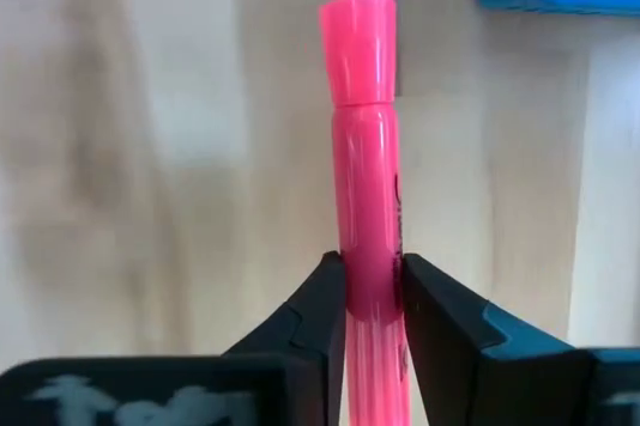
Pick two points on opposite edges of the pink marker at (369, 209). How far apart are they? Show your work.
True size ≈ 1.6 cm
Opposite edges: (338, 211), (399, 209)
Size in the image = sqrt((399 - 338)^2 + (211 - 209)^2) = 61 px
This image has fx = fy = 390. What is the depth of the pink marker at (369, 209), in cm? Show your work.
Depth = focal length * true size / size in the image = 390 * 1.6 / 61 = 10.2 cm
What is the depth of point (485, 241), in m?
0.176
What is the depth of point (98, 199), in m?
0.150
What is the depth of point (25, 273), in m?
0.152
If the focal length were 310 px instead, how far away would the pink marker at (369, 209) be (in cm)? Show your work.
Depth = focal length * true size / size in the image = 310 * 1.6 / 61 = 8.1 cm
